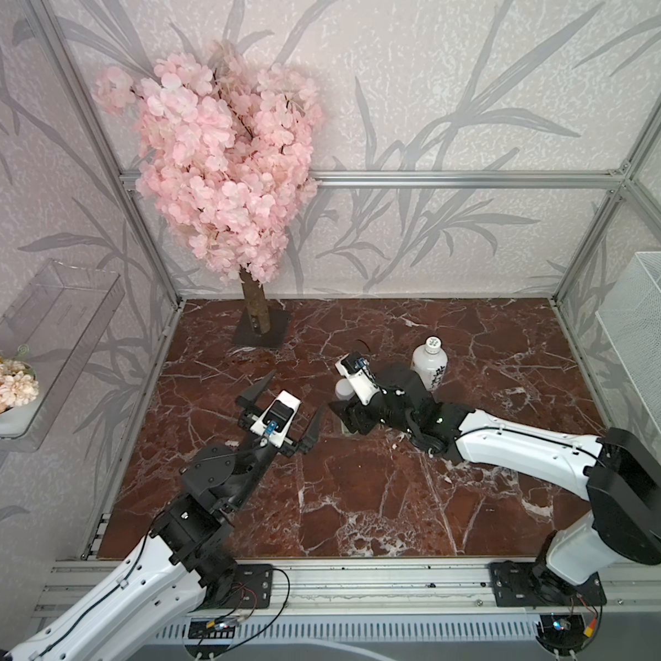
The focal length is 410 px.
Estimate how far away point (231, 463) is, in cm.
51.4
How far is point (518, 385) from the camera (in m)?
1.038
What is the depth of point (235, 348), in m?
1.112
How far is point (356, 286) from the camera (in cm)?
125.2
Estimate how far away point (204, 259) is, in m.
0.749
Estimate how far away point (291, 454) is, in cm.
62.9
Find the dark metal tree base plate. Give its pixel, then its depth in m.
(245, 335), 1.135 m
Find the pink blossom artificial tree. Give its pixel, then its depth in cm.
(243, 192), 65.0 cm
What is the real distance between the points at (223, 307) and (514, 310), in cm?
86.7
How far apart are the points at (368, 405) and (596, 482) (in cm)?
36.7
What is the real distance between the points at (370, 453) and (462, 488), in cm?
21.0
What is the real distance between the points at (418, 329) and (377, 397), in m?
0.483
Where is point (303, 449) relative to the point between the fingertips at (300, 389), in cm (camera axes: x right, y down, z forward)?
0.8, 9.3, -3.0
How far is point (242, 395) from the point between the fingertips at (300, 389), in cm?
10.3
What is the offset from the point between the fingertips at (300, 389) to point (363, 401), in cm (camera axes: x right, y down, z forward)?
10.7, 2.8, 3.6
